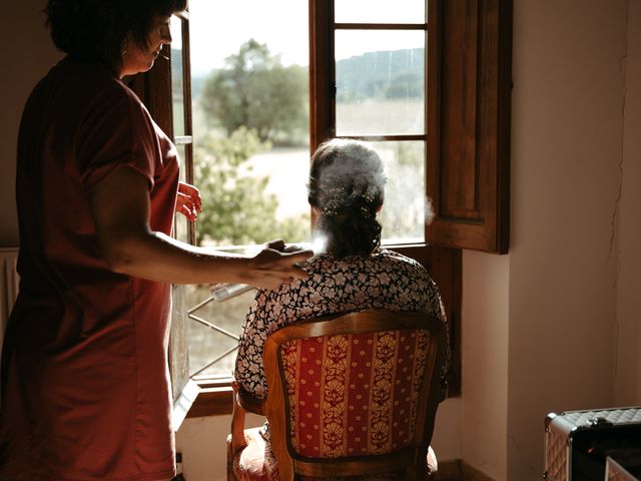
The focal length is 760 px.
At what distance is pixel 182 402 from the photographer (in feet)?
7.59

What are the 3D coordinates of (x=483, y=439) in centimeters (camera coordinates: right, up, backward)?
(58, -71, -274)

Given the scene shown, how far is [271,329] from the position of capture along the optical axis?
71.2 inches

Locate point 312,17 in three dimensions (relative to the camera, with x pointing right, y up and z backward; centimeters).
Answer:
(-3, 75, -258)

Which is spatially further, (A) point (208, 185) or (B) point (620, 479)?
(A) point (208, 185)

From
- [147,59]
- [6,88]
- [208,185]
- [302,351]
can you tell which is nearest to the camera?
[147,59]

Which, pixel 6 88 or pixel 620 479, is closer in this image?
pixel 620 479

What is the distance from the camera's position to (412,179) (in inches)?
109

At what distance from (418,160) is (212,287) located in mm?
1223

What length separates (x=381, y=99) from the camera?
2.69 metres

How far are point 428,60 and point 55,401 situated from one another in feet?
6.09

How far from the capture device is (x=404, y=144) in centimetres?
274

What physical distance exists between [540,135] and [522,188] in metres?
0.18

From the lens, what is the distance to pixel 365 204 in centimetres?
186

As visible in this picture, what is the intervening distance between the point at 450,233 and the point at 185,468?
1.23 meters

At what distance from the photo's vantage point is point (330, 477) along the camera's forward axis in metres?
1.77

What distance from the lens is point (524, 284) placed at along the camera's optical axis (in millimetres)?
2525

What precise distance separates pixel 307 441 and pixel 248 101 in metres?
7.44

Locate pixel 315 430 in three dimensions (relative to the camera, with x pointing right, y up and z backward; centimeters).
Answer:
(-1, -43, -171)

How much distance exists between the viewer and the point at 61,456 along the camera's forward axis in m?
1.23

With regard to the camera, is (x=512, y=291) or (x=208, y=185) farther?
(x=208, y=185)

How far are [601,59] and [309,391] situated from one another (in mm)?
1558

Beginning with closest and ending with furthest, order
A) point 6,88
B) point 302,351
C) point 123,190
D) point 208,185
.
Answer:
point 123,190 → point 302,351 → point 6,88 → point 208,185
